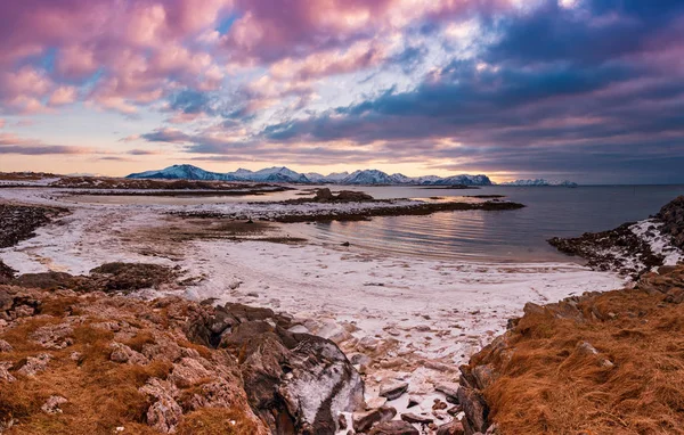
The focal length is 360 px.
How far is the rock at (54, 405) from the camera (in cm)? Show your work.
Edges: (44, 403), (67, 402)
True size ≈ 26.8 cm
Size in pixels = sqrt((67 - 44)^2 + (403 - 402)^2) = 23 px
Depth = focal length * true size / size in pixels = 360 * 26.8 / 23 = 419.5 cm
